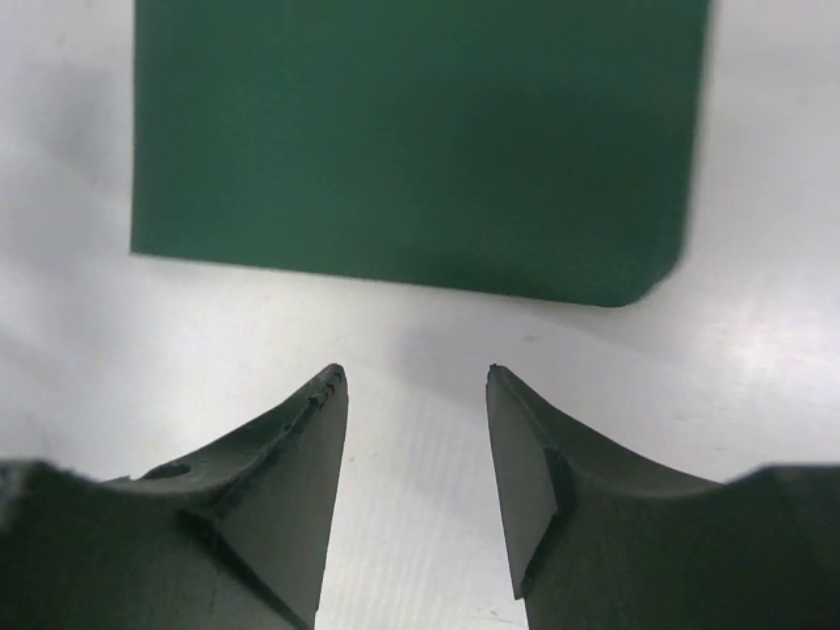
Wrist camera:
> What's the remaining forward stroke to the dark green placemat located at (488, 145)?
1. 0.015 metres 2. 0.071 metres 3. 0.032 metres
2.
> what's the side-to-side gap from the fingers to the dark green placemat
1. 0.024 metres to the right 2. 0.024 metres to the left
1.
